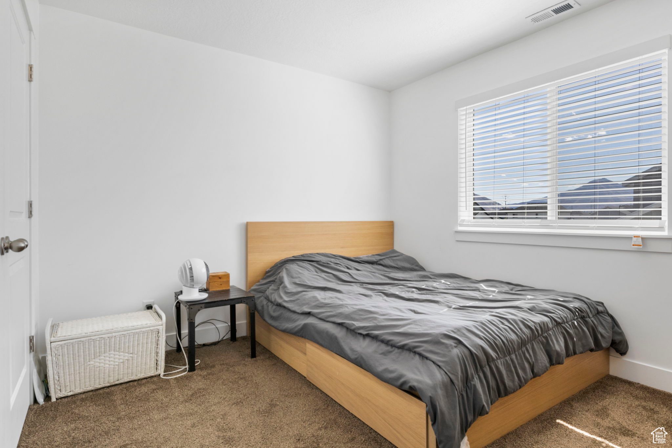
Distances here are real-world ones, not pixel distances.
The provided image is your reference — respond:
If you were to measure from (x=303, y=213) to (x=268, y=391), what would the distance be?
1773mm

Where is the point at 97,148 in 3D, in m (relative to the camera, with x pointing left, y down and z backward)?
(1.68, -0.53, -2.62)

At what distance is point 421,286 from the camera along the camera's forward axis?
9.16ft

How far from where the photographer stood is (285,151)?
11.4 feet

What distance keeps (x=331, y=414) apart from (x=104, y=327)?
1.46 metres

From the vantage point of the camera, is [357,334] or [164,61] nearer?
[357,334]

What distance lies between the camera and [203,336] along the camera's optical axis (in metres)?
3.05

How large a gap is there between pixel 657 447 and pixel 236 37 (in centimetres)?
356

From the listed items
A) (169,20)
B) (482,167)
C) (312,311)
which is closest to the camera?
(312,311)

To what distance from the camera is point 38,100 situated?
239 centimetres

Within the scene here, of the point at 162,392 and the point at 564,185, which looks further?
the point at 564,185

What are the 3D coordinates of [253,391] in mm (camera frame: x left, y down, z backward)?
(483, 985, -2180)

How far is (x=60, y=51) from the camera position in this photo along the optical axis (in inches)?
98.6

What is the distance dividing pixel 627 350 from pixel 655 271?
54 centimetres

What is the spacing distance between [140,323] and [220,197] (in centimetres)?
119

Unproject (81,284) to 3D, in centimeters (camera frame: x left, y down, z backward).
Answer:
(177, 42, -257)

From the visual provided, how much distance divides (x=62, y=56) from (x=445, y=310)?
2989 mm

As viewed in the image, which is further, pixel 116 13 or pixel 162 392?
pixel 116 13

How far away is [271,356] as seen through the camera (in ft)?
8.93

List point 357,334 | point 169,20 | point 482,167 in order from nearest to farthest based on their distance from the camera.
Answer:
point 357,334 < point 169,20 < point 482,167

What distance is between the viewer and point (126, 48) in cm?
273

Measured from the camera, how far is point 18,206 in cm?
181

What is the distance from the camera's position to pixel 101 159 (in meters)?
2.63
